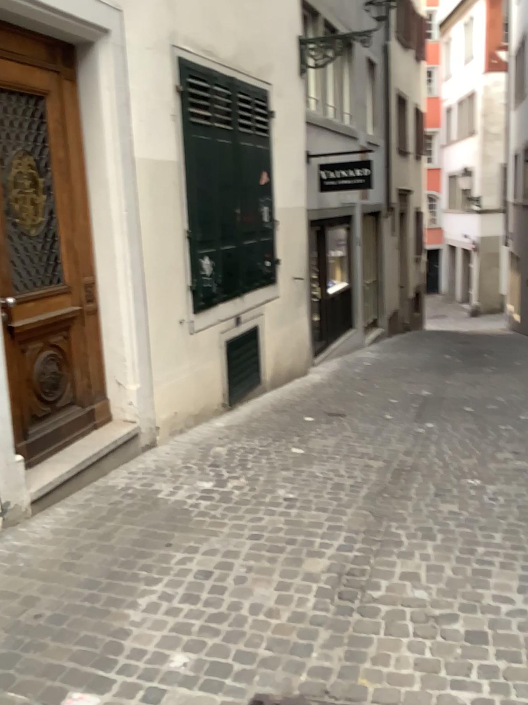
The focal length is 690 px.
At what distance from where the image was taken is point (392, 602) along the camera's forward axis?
2834 mm

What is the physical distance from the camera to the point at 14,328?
3.98 metres

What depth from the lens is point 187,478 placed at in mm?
4405

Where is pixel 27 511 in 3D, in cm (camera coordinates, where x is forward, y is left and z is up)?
(376, 129, -86)

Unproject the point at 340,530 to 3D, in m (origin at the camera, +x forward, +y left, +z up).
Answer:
(3.57, -0.39, -0.92)

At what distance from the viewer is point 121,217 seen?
4.69m

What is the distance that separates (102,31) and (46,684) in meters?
3.76

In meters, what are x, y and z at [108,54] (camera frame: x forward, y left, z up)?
(4.50, 1.02, 1.97)

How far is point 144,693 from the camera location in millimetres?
2355

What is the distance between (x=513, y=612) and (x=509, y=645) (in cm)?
23

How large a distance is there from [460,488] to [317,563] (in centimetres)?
131

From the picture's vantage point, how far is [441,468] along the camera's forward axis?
4510 mm

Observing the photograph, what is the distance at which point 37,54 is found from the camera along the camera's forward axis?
411 cm

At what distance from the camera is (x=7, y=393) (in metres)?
3.92

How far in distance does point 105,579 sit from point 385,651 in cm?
129

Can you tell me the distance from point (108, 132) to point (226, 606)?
10.4ft

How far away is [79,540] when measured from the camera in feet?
11.4

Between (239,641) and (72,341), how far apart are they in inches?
101
